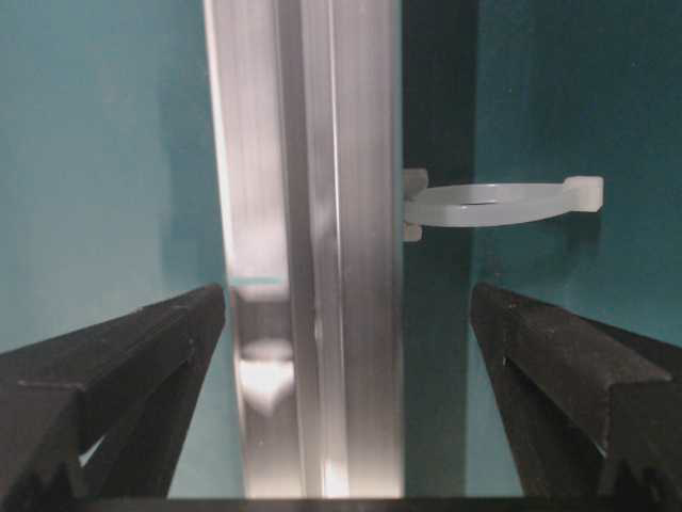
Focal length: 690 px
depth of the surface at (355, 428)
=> 124 mm.
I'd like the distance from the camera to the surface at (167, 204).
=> 170 mm.
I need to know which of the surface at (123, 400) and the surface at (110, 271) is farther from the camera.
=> The surface at (110, 271).
